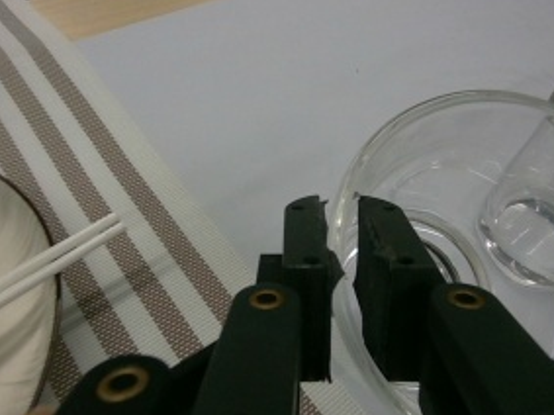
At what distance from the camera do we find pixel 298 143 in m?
0.26

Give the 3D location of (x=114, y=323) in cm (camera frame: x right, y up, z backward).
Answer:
(-7.1, -5.1, -19.2)

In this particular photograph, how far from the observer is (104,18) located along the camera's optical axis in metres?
0.34

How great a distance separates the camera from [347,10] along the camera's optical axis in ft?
1.11

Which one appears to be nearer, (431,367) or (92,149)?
(431,367)

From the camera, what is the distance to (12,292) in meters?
0.18

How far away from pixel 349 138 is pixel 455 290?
199 millimetres

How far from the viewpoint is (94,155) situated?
0.792ft

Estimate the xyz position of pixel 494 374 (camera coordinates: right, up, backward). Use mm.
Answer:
(28, -22, -53)

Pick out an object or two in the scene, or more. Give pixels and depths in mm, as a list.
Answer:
- woven cloth placemat [16, 122]: 250 mm

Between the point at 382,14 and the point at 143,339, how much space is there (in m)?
0.30

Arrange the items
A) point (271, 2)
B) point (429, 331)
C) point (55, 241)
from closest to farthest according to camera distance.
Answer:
point (429, 331), point (55, 241), point (271, 2)

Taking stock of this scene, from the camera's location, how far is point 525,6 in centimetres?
36.4

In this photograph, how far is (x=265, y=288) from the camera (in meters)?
0.08

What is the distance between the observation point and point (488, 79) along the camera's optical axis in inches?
12.00

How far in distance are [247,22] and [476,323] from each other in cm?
30.4

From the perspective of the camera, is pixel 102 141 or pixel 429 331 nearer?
pixel 429 331

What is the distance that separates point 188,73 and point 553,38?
0.30 m
